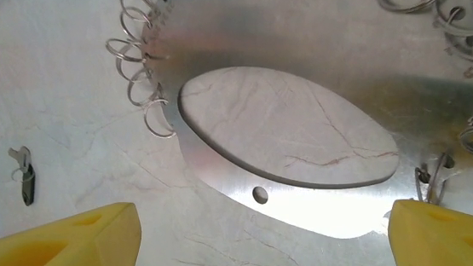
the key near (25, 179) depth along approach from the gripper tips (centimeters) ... 19
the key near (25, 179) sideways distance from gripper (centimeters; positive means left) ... +24
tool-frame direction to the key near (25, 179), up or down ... down
